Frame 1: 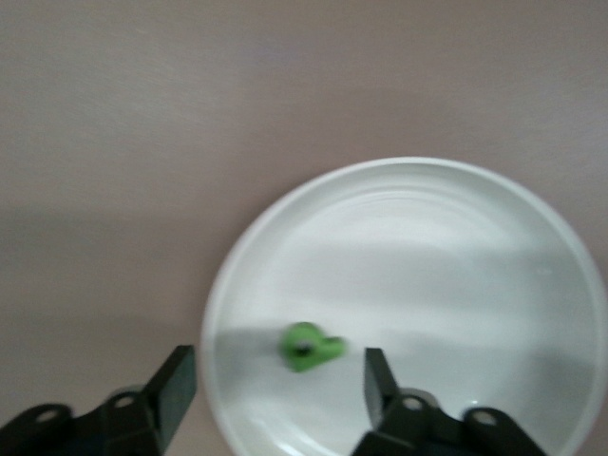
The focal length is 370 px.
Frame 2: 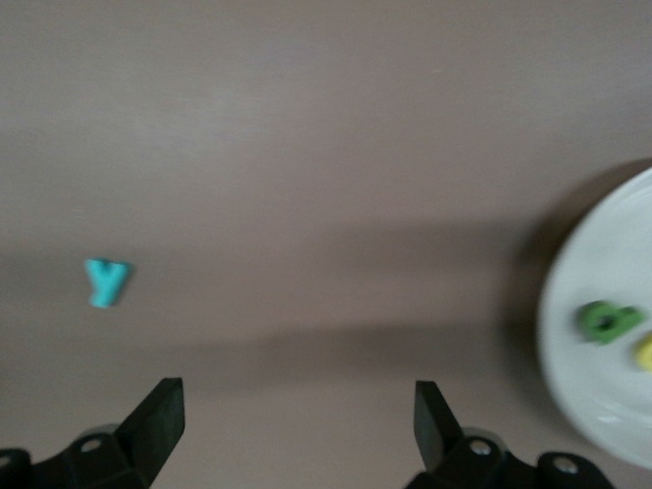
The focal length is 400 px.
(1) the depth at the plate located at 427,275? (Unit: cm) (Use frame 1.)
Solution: 19.7 centimetres
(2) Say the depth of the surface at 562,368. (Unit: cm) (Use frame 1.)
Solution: 19.1 centimetres
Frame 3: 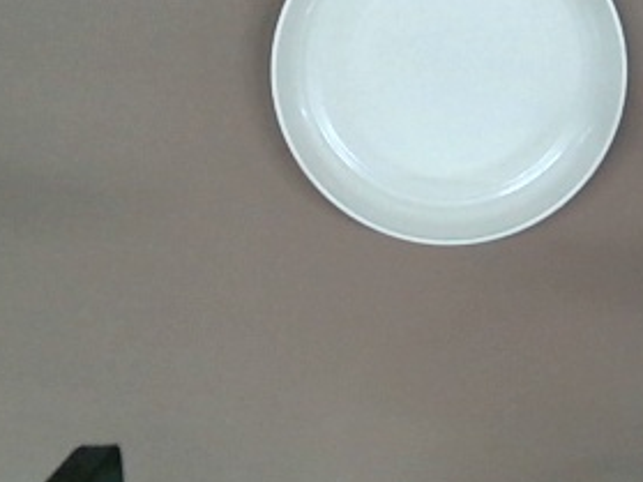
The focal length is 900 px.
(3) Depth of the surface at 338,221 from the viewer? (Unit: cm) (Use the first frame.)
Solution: 19.3 centimetres
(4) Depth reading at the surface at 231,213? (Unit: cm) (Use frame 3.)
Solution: 56.2 centimetres
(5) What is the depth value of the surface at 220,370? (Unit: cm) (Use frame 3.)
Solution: 60.6 centimetres
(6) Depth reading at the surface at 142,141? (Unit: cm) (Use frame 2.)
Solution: 24.9 centimetres
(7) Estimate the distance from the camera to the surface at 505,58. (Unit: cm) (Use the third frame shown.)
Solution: 49.7 centimetres
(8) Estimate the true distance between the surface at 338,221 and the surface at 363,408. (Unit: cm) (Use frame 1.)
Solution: 10.8 centimetres
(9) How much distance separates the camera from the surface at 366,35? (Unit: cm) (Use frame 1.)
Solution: 18.8 centimetres
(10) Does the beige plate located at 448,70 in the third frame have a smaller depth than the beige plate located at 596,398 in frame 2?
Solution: no
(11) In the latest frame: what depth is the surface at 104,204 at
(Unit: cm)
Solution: 57.1 centimetres
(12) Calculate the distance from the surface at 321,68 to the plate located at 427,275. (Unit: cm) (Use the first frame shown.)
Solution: 12.3 centimetres
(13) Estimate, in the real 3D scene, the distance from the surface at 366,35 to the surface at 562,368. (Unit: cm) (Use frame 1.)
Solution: 20.1 centimetres
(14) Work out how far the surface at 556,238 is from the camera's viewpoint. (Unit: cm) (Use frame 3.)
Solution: 54.0 centimetres
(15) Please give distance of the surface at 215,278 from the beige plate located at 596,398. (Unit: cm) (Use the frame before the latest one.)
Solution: 25.8 centimetres
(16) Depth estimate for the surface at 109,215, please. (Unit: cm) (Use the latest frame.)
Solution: 57.3 centimetres
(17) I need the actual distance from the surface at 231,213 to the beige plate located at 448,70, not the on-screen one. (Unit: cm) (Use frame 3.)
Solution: 16.0 centimetres
